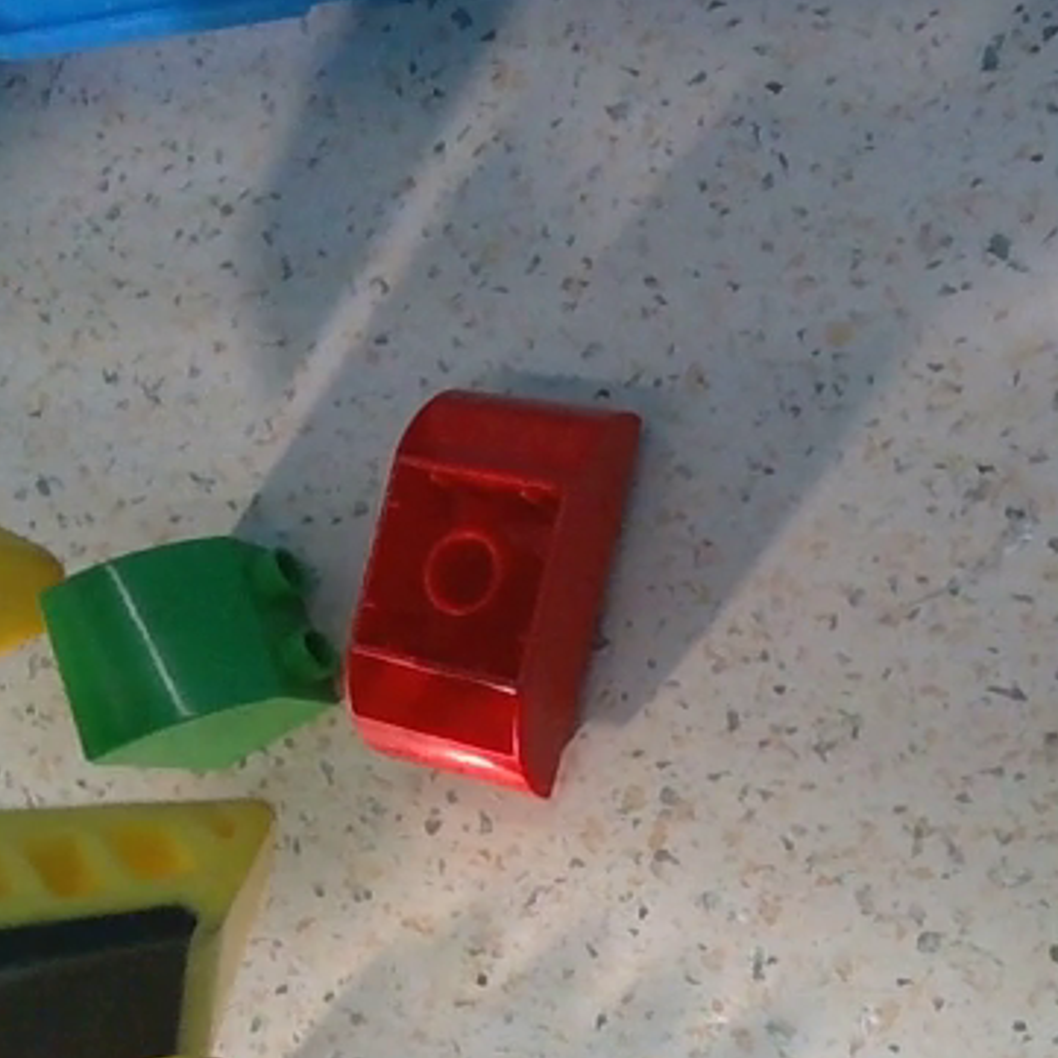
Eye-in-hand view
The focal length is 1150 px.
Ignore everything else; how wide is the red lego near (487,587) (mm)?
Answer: 37 mm
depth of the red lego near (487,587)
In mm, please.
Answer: 174 mm
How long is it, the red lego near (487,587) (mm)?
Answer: 59 mm
